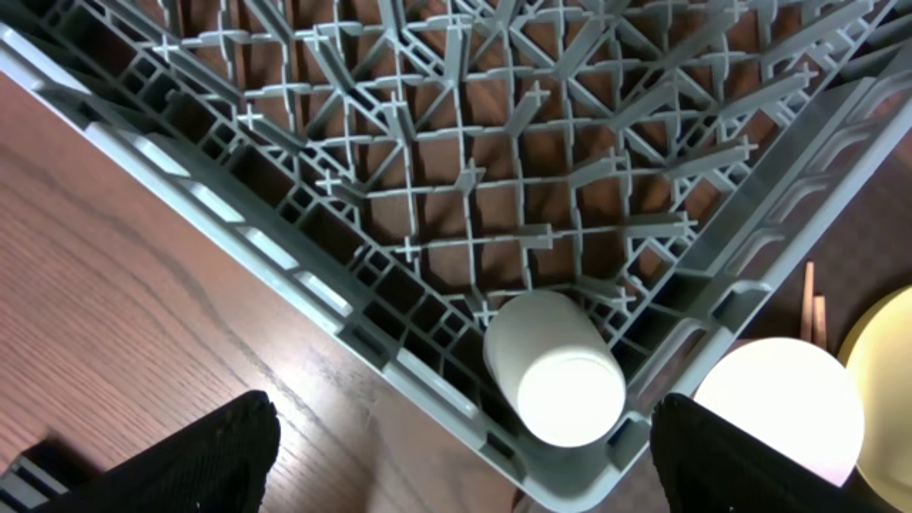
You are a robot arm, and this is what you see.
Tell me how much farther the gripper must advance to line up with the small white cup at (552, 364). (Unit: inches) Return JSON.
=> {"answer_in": 5}
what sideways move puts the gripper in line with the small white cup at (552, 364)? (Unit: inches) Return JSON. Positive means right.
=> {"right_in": 2}
